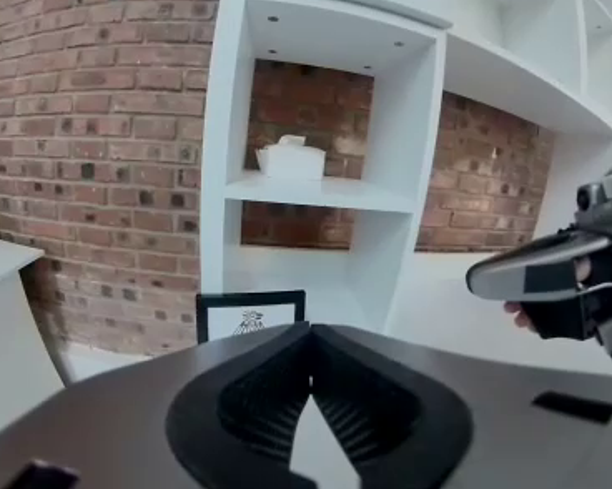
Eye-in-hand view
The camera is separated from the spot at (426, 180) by 32.1 cm.
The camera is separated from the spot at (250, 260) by 58.2 cm.
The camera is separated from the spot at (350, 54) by 35.1 cm.
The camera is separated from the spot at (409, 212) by 34.4 cm.
